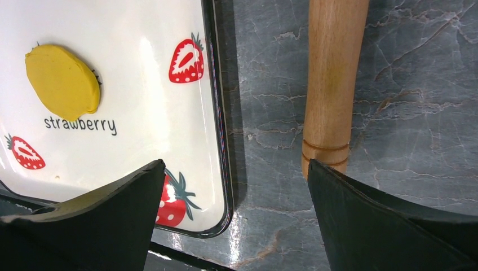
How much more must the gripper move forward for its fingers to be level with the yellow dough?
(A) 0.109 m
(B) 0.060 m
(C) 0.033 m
(A)
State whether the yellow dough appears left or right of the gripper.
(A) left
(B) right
(A)
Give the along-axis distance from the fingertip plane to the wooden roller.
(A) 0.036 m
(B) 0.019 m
(A)
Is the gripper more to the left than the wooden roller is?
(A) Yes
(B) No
(A)
